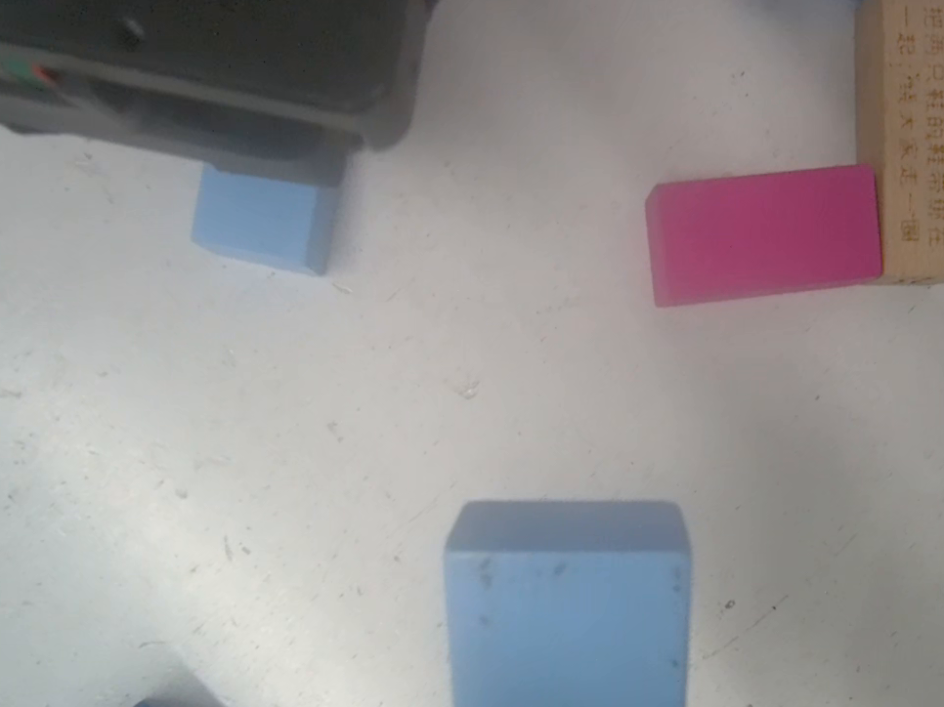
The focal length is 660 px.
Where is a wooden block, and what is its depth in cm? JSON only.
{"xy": [912, 19], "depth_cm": 17.0}
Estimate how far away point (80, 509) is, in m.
0.171
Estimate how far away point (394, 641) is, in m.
0.178
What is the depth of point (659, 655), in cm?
7.3
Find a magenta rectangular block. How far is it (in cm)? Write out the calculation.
Location: (782, 230)
Edge pixels: (650, 246), (877, 223)
Apparent size = sqrt((877 - 650)^2 + (246 - 223)^2) = 228 px
Physical size: about 5.9 cm
Depth = focal length * physical size / apparent size = 660 * 5.9 / 228 = 17.1 cm
